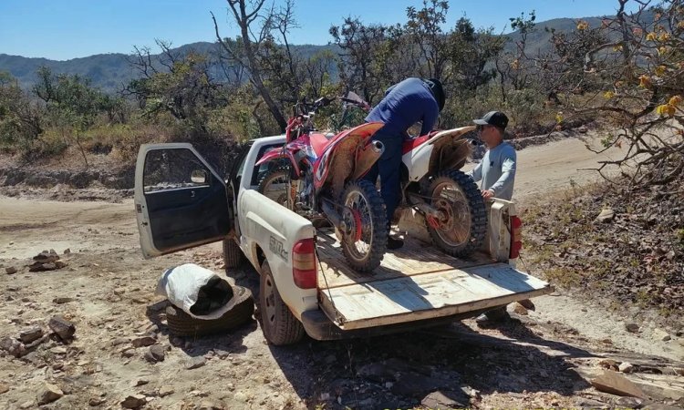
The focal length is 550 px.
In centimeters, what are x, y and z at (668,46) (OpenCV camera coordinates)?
(348, -170, 588)

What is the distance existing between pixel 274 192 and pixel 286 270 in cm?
272

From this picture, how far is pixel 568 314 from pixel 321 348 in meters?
2.83

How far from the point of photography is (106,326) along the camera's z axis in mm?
5555

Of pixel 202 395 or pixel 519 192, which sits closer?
pixel 202 395

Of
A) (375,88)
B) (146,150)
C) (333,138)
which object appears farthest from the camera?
(375,88)

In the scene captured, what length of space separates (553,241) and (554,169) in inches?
229

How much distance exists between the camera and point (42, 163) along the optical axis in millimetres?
16531

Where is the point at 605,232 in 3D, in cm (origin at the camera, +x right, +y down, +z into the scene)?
(348, 37, 727)

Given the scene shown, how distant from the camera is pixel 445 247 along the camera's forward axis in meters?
4.99

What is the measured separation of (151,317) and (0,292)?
2188mm

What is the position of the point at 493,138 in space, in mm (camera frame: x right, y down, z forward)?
(1528, -674, 5535)

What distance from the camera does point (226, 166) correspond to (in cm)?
1545

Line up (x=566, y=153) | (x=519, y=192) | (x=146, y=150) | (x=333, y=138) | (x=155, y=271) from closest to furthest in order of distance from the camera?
1. (x=333, y=138)
2. (x=146, y=150)
3. (x=155, y=271)
4. (x=519, y=192)
5. (x=566, y=153)

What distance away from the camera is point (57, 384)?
172 inches

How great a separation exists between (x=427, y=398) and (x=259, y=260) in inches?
88.4

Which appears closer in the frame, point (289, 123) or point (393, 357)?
point (393, 357)

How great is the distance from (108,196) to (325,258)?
10875 mm

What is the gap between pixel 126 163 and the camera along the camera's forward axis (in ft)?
50.9

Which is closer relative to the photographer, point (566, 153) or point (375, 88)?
point (566, 153)

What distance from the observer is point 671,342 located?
16.8 ft

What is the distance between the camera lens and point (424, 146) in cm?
476

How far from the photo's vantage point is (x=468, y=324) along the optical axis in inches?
209
